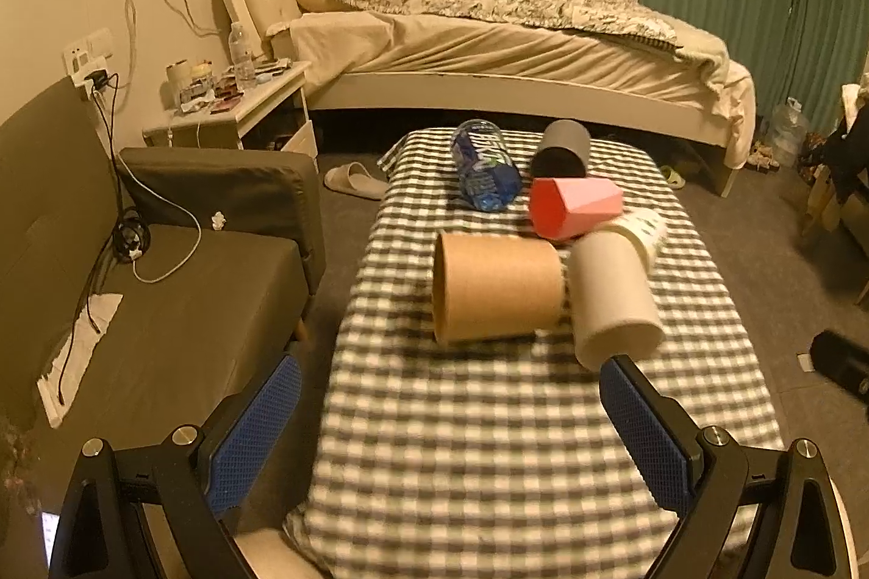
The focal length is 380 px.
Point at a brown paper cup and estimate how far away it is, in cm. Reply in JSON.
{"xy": [494, 289], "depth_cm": 24.9}
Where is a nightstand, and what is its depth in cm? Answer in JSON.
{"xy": [235, 115], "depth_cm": 77.6}
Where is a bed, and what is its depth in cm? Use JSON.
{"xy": [494, 36], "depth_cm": 110.5}
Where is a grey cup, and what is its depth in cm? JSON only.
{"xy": [561, 149], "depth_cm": 40.5}
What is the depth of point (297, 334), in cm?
83.3
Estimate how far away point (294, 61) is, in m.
1.176
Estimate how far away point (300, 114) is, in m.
1.210
